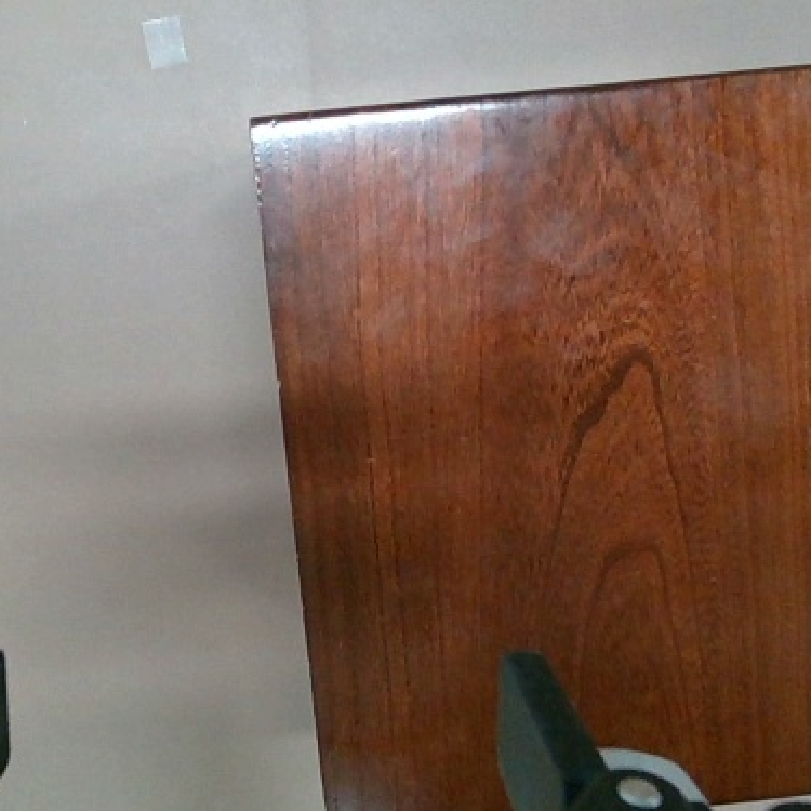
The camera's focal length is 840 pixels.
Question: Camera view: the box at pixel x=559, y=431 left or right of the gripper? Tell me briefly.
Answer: Going by the photo, right.

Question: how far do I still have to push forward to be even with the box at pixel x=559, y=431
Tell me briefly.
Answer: 21.0 cm.

